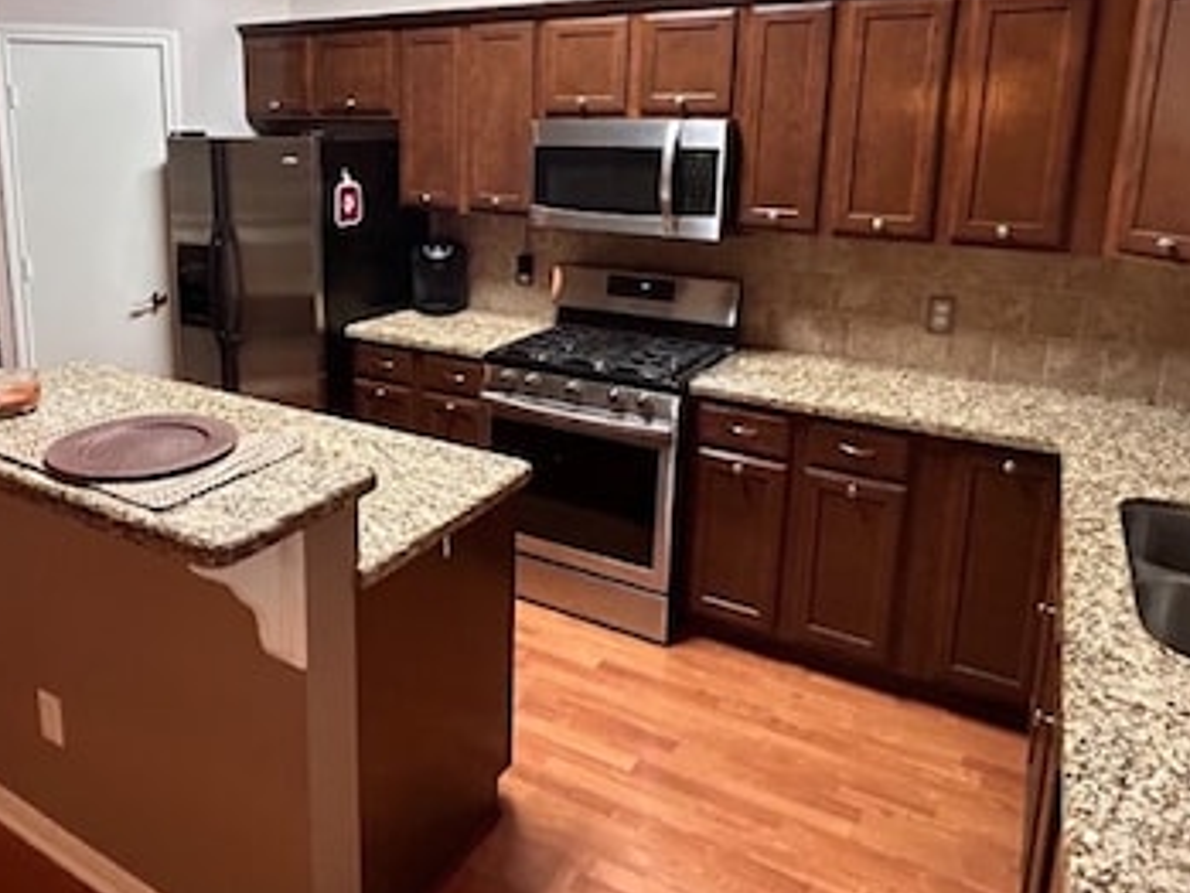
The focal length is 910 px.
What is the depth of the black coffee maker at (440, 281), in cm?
396.5
